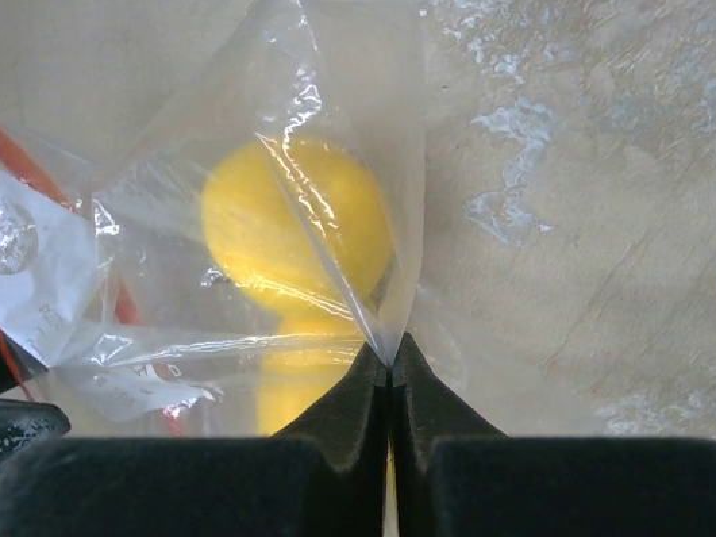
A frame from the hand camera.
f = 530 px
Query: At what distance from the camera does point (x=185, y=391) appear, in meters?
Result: 0.219 m.
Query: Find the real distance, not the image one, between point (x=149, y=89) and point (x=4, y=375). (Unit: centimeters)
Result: 16.4 cm.
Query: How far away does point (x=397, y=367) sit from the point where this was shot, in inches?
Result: 4.5 in.
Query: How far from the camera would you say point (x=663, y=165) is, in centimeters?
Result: 19.2 cm.
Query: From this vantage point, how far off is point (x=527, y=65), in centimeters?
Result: 20.6 cm.
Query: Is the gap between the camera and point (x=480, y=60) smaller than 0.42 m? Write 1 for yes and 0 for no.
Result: 1
